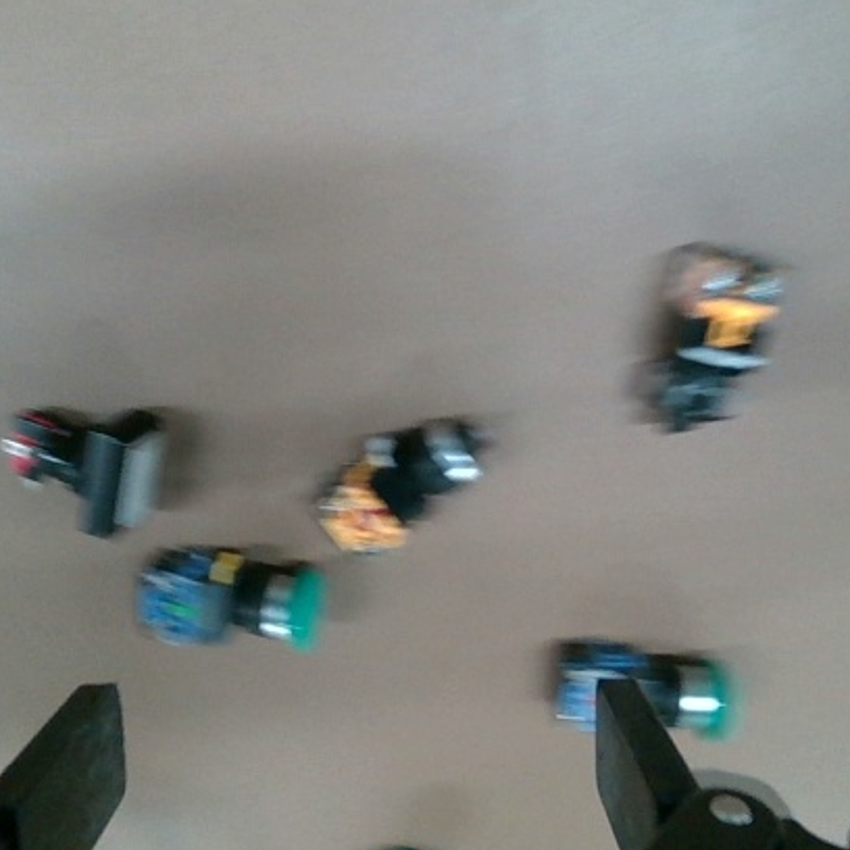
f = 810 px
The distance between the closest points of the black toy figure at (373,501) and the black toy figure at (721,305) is 7.3 cm.
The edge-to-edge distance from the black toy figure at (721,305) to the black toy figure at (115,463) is 20.9 cm.
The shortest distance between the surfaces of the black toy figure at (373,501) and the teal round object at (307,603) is 2.6 cm.
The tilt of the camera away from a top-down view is 20 degrees.
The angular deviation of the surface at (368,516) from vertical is 81 degrees.
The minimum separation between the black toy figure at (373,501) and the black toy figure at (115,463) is 7.1 cm.
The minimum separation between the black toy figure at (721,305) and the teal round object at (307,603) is 16.8 cm.
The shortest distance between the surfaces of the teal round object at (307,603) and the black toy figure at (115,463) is 7.1 cm.
